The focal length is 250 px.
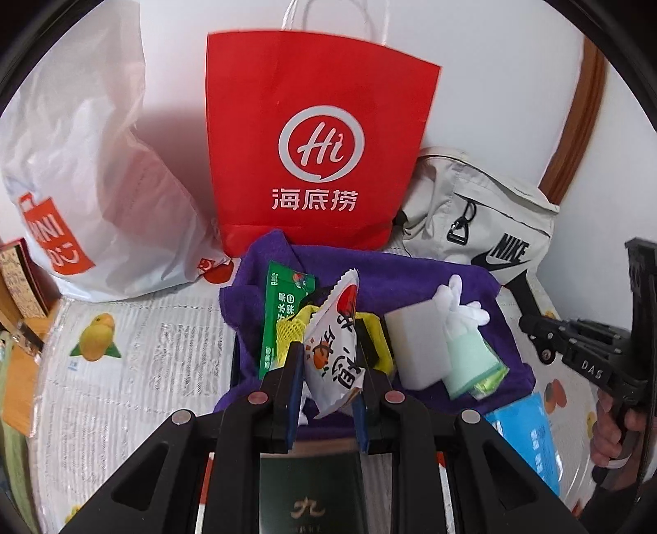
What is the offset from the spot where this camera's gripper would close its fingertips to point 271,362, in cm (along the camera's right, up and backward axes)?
(-4.7, -3.3, -8.1)

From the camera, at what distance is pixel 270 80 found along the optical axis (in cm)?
16.3

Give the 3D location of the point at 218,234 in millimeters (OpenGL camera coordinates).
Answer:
(-140, 68, -309)

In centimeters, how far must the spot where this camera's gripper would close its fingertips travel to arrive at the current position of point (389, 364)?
10.8

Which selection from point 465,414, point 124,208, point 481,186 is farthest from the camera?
point 481,186

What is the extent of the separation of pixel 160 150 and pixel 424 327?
39.3cm

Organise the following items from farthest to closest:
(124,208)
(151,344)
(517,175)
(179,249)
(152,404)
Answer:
(517,175) > (179,249) > (151,344) > (152,404) > (124,208)

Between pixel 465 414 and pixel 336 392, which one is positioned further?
pixel 336 392

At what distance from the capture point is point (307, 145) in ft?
0.720

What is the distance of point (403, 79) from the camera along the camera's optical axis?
17.5 cm

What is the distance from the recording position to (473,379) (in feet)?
0.729

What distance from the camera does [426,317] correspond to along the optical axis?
0.230 meters

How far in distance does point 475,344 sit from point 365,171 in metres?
0.227

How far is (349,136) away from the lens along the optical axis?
0.218m

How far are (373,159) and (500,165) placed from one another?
37.8 cm

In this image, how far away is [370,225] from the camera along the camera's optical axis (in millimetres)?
313

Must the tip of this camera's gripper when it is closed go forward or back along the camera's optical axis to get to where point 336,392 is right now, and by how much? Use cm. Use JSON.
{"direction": "back", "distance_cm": 4.3}

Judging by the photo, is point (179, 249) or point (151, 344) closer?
point (151, 344)

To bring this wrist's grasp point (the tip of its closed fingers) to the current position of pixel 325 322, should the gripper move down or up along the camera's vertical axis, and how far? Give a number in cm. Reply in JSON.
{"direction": "up", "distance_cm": 1.9}

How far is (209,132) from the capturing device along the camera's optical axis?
0.626 feet

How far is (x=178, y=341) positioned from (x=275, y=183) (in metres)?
0.197

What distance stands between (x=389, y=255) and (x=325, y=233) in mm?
86

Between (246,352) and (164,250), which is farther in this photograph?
(164,250)

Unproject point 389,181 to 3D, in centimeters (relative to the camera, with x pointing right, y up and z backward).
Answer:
(7.5, 12.0, -26.7)

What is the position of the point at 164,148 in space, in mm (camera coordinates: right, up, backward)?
(-220, 188, -257)

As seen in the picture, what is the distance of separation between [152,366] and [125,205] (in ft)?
0.524

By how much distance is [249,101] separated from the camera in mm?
175
